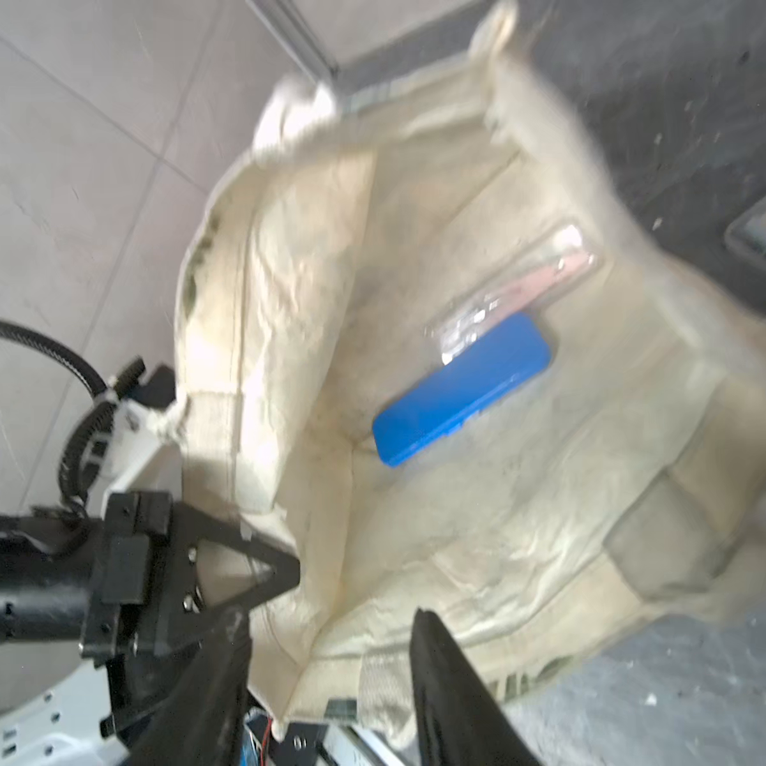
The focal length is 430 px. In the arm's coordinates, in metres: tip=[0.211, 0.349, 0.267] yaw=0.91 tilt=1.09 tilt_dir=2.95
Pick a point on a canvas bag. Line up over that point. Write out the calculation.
Canvas bag: at (507, 531)
Spot straight below the gripper: (607, 618)
Gap right in the image ~ -0.031 m
Gap up in the image ~ 0.044 m
Image right, in the arm's axes = (cos(yaw), sin(yaw)) = (cos(0.91), sin(0.91)) = (0.614, 0.790)
Image up, in the arm's axes = (-sin(yaw), cos(yaw)) = (-0.790, 0.614)
Move = gap right * image right + gap up * image up = -0.031 * (0.614, 0.790) + 0.044 * (-0.790, 0.614) = (-0.054, 0.003) m
New position = tip + move = (0.211, 0.349) + (-0.054, 0.003) = (0.157, 0.352) m
Length of the move = sqrt((-0.054)**2 + 0.003**2) = 0.054 m
Lined up already (within 0.02 m)? 0.054 >= 0.02, so no
